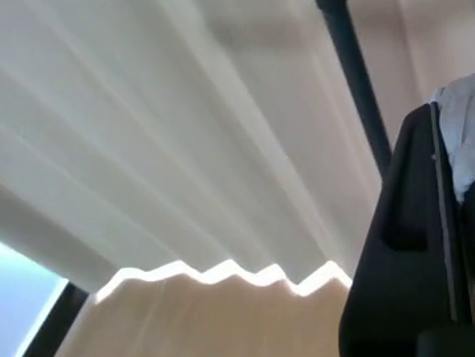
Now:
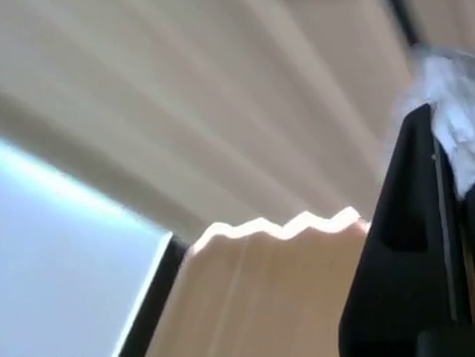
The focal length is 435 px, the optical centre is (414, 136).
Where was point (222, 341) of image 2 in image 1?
out of view
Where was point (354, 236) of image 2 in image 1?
[281, 292]
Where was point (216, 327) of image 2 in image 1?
out of view
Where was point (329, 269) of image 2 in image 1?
[252, 323]
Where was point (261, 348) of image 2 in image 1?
out of view
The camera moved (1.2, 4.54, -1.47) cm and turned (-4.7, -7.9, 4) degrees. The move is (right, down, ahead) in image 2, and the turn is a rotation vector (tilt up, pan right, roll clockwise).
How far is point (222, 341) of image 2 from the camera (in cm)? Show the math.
Match in image 1: out of view, so can't triangulate
Estimated depth ≈ 141.0 cm
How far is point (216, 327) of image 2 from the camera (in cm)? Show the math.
Match in image 1: out of view, so can't triangulate
Estimated depth ≈ 143.9 cm
